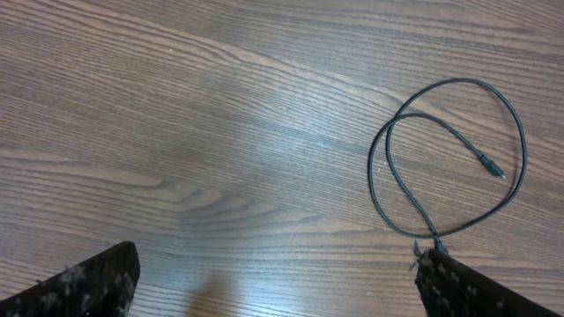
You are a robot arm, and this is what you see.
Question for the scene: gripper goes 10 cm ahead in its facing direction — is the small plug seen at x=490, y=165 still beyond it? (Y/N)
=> Y
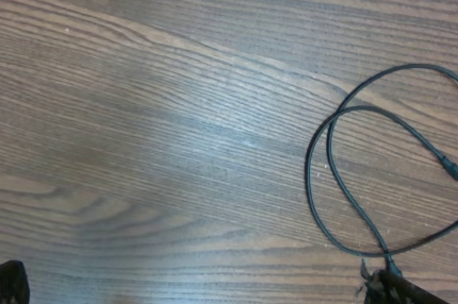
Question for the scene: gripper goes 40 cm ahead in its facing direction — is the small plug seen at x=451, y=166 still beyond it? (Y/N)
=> N
